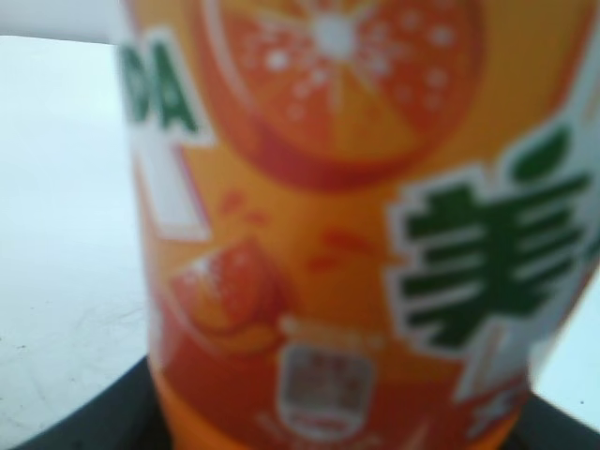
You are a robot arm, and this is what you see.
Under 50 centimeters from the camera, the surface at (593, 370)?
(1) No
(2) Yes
2
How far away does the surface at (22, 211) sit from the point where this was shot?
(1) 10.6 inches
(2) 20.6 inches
1
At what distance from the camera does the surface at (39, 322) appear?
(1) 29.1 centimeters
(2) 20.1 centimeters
2
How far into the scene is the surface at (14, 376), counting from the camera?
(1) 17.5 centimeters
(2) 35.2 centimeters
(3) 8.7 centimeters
1
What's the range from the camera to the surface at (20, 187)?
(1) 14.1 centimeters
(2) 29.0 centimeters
2
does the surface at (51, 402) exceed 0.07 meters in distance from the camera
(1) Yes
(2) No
1
